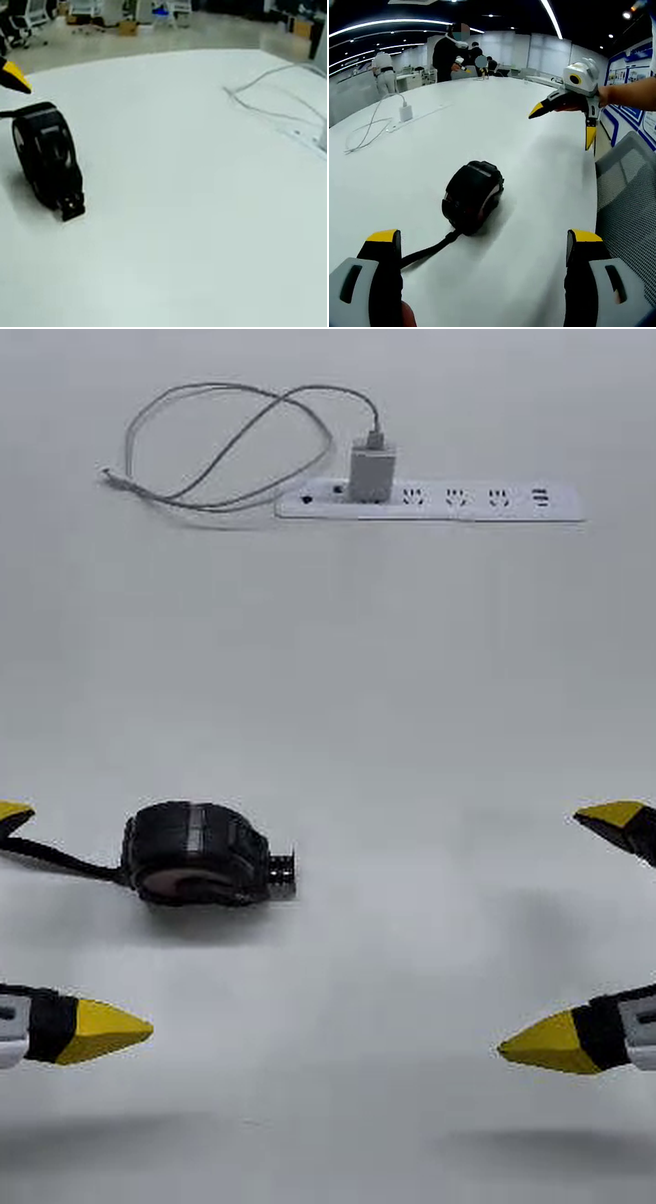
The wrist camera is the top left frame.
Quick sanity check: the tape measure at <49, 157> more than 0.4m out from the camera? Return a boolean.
False
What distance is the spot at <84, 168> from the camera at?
Maybe 31.1cm.
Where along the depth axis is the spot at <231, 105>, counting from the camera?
It's roughly 50.2cm from the lens.
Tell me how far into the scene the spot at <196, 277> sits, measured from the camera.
About 22.2cm from the camera.
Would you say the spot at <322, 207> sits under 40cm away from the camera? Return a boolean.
True
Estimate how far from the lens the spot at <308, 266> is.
About 24.6cm from the camera.
